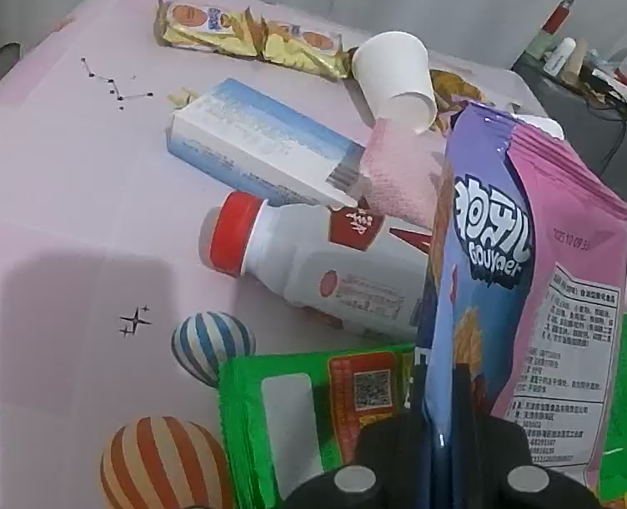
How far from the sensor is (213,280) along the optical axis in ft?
0.892

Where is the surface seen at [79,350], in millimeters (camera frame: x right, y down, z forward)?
(-109, 42, 216)

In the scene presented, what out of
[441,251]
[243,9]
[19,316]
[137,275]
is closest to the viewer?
[441,251]

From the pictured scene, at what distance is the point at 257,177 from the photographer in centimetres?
31.5

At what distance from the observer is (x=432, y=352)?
107 mm

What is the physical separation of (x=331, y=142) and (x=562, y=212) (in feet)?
0.745

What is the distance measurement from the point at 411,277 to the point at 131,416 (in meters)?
0.144

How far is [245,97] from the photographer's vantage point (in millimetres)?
350

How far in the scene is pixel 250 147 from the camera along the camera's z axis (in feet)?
1.024

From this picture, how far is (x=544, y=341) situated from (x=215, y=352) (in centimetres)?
16.1

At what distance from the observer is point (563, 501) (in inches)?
2.58

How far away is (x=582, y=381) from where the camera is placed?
0.123 meters

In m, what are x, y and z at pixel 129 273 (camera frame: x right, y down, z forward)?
(-0.096, 0.010, 0.256)

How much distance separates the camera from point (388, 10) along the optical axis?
41.59 inches

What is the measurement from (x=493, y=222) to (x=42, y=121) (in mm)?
314

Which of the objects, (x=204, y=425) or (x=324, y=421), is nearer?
(x=324, y=421)

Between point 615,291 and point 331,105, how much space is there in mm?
364

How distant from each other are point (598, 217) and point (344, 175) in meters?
0.198

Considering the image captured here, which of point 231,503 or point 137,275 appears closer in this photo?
point 231,503

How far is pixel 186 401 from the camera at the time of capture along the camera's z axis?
0.715 ft

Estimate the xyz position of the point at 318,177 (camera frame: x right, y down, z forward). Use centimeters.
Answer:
(0.3, -4.6, 31.1)

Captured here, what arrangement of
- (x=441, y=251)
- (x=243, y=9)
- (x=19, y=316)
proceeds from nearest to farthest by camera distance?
(x=441, y=251)
(x=19, y=316)
(x=243, y=9)
